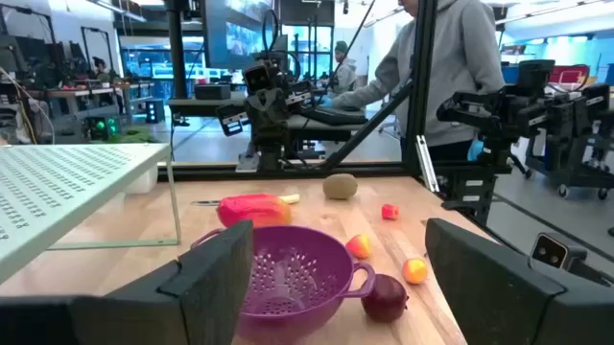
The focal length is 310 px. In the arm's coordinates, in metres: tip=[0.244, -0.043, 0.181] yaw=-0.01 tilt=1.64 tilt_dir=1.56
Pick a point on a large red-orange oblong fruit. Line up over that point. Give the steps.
Large red-orange oblong fruit: pixel (263, 209)
Where the gripper would land: below the picture
Error right in the picture ≈ -0.082 m
Error up in the picture ≈ 0.358 m
Picture right, in the arm's axes = (cos(yaw), sin(yaw)) = (cos(-0.01), sin(-0.01)) = (1.000, -0.010)
Picture up, in the arm's axes = (-sin(yaw), cos(yaw)) = (0.010, 1.000)
Move = error right × picture right + error up × picture up = -0.082 × (1.000, -0.010) + 0.358 × (0.010, 1.000) = (-0.078, 0.359) m
Target = tip + move = (0.244, -0.043) + (-0.078, 0.359) = (0.166, 0.316) m
Distance to move = √((-0.078)² + 0.359²) = 0.367 m
Lined up before moving (within 0.02 m)? 0.367 ≥ 0.02, so no
